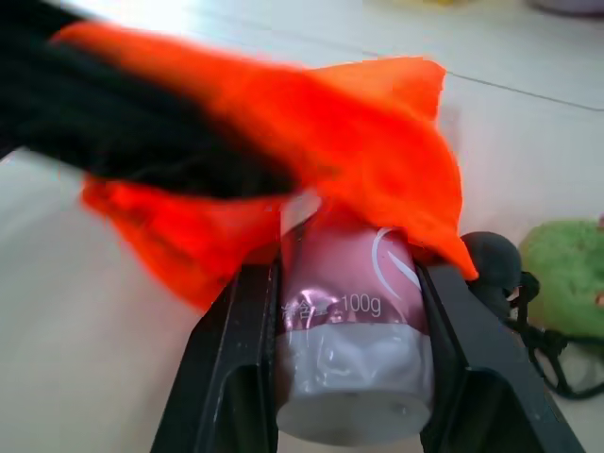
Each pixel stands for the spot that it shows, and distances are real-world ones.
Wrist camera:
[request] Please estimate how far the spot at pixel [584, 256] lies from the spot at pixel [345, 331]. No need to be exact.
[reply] About 119 mm
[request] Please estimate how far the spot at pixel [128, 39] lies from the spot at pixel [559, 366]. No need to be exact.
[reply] About 152 mm
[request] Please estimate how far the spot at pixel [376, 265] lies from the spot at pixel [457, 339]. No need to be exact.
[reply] About 18 mm
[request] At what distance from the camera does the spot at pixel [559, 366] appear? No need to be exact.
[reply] About 120 mm
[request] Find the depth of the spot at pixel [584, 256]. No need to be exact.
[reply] About 132 mm
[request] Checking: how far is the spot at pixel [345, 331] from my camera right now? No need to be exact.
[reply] About 61 mm
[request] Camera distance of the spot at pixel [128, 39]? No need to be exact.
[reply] About 70 mm
